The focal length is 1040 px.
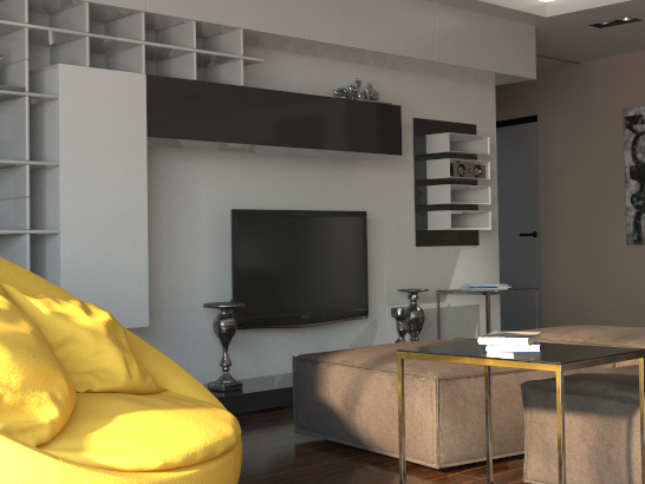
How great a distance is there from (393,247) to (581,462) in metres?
3.70

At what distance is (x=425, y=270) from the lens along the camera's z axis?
288 inches

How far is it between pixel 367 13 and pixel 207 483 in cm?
425

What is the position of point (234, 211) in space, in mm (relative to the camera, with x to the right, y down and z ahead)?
(-503, -175, 5976)

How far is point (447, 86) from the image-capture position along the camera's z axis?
7.51 metres

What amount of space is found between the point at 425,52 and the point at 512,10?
2.64 feet

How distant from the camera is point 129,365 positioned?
328cm

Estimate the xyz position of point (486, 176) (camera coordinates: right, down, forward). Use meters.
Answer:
(1.19, -0.48, 7.50)

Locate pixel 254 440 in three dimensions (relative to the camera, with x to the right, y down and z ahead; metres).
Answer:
(-0.31, 0.91, 4.80)

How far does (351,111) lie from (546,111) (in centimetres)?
385

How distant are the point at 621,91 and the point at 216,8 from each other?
4542mm

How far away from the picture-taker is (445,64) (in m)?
6.94

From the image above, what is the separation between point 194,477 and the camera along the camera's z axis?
2657 millimetres

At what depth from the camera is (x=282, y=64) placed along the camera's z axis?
643 centimetres

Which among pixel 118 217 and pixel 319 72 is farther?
pixel 319 72

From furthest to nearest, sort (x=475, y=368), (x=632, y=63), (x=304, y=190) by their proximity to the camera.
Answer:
(x=632, y=63)
(x=304, y=190)
(x=475, y=368)

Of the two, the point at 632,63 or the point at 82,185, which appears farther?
the point at 632,63

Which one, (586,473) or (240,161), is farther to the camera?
(240,161)

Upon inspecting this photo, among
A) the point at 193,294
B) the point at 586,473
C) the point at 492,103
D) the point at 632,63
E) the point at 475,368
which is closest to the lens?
the point at 586,473

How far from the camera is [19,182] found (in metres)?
4.88

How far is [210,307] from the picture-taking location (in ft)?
18.5

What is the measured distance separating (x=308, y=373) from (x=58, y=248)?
1338mm

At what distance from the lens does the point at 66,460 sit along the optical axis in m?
2.36
